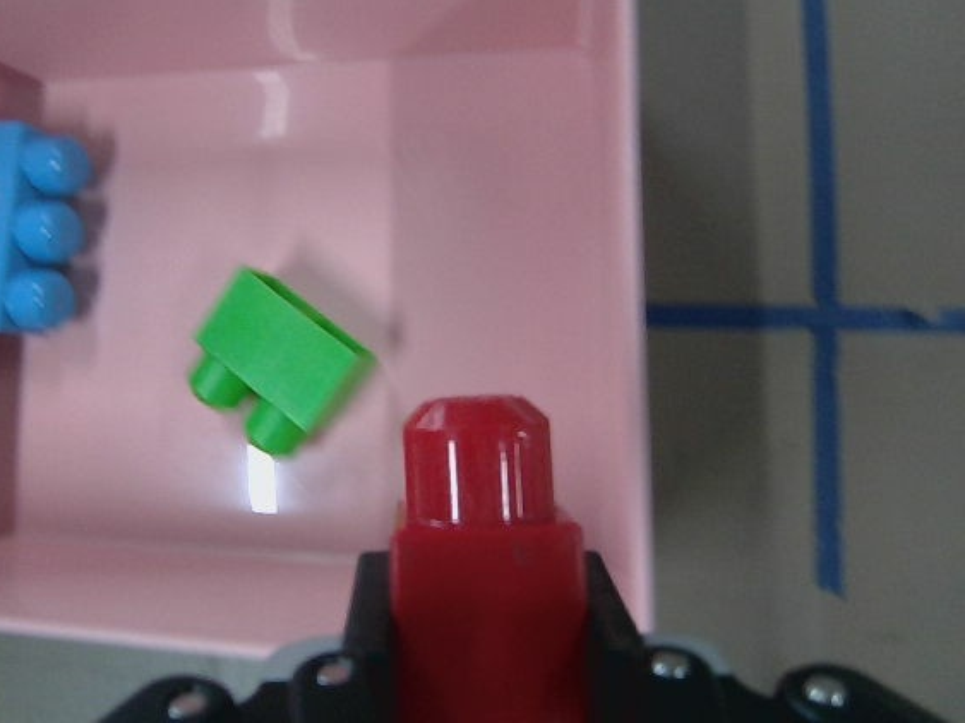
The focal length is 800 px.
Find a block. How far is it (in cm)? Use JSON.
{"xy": [11, 235], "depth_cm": 34.0}
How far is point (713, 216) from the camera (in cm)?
33.0
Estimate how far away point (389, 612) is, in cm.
13.2
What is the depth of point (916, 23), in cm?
32.4
